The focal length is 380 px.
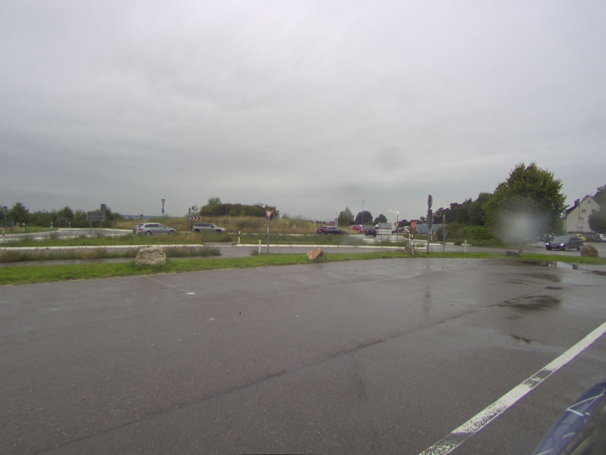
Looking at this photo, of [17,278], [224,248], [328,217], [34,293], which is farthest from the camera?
[328,217]

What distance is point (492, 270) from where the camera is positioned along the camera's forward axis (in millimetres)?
12737

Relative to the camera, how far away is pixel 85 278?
8.51 m

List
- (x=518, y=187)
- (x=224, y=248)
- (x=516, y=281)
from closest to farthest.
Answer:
(x=516, y=281), (x=518, y=187), (x=224, y=248)

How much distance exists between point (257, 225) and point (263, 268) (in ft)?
140

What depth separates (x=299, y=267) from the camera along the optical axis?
1151 cm

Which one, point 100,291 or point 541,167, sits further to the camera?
point 541,167

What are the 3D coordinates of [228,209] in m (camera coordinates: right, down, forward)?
(-13.40, -3.02, 66.55)

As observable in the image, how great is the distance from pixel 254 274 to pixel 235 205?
59474 millimetres

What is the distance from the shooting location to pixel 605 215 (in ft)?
253

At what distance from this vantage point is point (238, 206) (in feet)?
222

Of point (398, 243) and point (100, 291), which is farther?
point (398, 243)

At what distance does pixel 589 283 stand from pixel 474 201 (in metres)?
47.1

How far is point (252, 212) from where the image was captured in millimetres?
66375

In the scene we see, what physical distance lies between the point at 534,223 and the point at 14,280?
27128 mm

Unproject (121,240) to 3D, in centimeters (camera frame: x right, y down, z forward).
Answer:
(-1548, 109, 3104)

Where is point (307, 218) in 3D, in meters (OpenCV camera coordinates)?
(0.61, -1.56, 66.29)

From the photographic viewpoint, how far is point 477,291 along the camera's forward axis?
8672mm

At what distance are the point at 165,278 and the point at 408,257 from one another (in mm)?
10849

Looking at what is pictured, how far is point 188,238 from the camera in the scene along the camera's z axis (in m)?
33.8

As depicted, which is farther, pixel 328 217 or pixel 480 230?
pixel 328 217

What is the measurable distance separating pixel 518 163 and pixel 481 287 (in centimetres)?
1896

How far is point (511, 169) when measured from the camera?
2480cm
